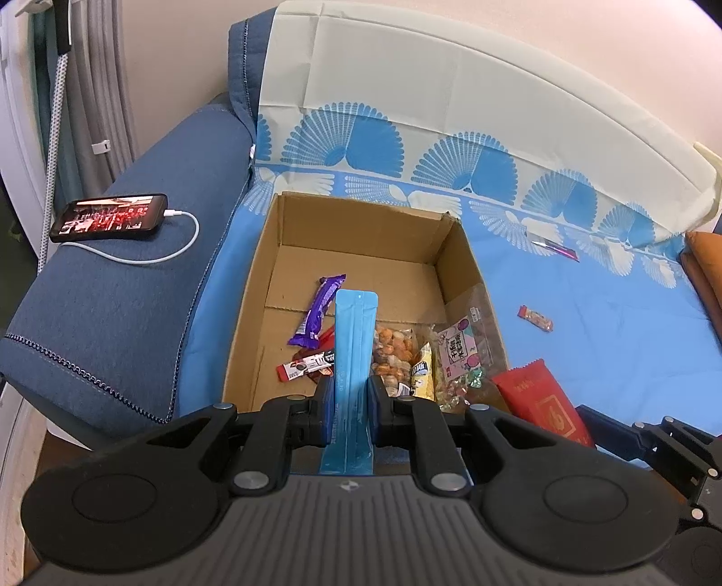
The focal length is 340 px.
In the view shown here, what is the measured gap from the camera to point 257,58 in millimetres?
538

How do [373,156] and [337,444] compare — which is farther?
[373,156]

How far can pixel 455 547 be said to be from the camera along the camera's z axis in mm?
41

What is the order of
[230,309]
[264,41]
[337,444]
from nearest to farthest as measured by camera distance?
[337,444]
[230,309]
[264,41]

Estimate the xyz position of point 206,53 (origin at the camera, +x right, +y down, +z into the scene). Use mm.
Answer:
(-394, -669, 657)

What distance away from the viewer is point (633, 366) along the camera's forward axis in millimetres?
499

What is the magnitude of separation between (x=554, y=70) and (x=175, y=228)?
84.4 cm

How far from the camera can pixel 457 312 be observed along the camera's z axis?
16.20 inches

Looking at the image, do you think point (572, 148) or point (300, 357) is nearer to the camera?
point (300, 357)

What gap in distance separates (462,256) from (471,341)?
14.9cm

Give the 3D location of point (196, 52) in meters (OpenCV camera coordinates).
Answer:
(-0.423, -0.675, 0.652)

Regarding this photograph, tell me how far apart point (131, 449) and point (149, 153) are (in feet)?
1.881

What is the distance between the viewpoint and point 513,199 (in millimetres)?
756

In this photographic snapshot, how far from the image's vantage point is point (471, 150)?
686 mm

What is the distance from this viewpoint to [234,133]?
582 mm

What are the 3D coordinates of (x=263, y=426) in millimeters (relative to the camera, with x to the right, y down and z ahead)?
(-23, 33, 81)

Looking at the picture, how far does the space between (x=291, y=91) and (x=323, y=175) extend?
20.5 centimetres

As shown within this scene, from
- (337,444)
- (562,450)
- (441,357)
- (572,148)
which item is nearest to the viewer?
(562,450)

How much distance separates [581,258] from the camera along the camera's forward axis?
2.294 feet

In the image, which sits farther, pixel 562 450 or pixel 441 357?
pixel 441 357

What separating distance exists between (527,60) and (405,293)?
24.36 inches

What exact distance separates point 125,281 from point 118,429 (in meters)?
0.153

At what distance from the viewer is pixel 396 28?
0.517 meters
